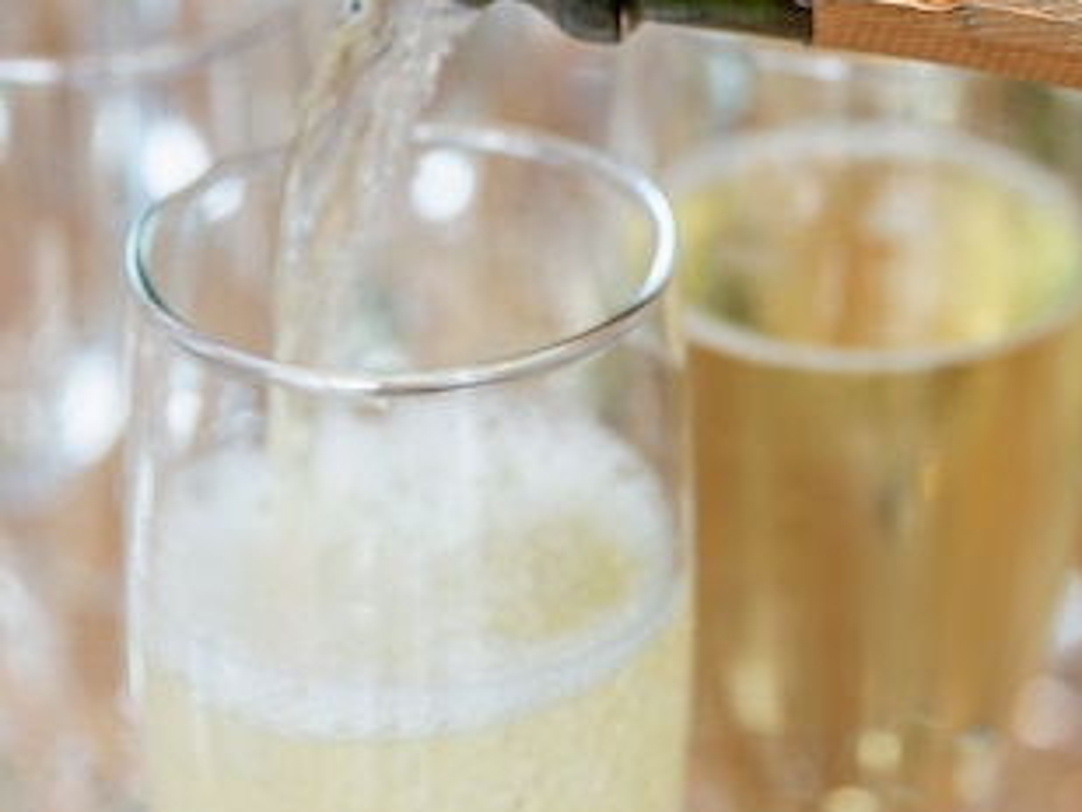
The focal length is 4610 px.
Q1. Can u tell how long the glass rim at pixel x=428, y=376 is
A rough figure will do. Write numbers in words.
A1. Two inches

